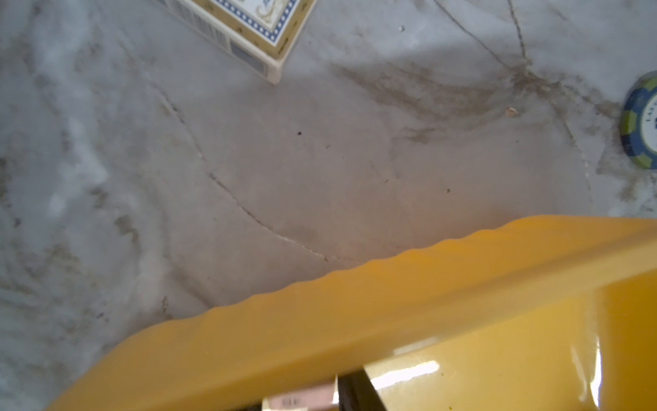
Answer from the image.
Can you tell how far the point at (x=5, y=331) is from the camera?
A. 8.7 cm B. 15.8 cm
A
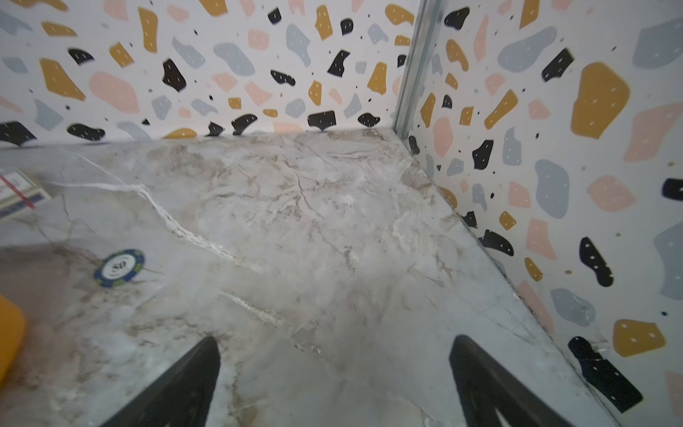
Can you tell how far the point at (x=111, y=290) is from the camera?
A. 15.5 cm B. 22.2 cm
B
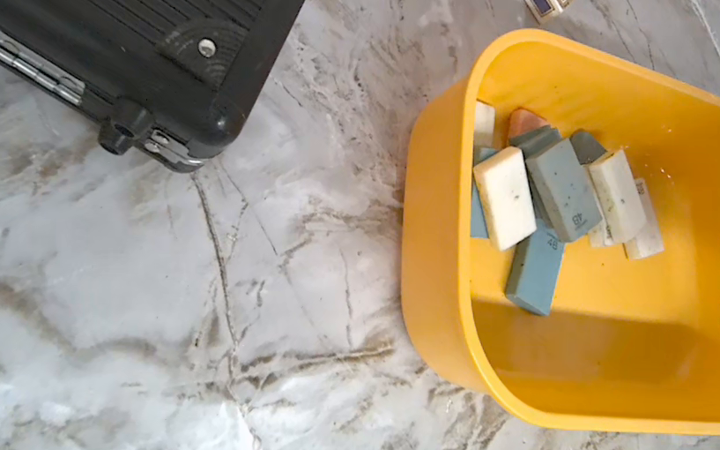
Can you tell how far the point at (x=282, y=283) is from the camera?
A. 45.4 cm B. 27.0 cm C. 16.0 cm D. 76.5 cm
B
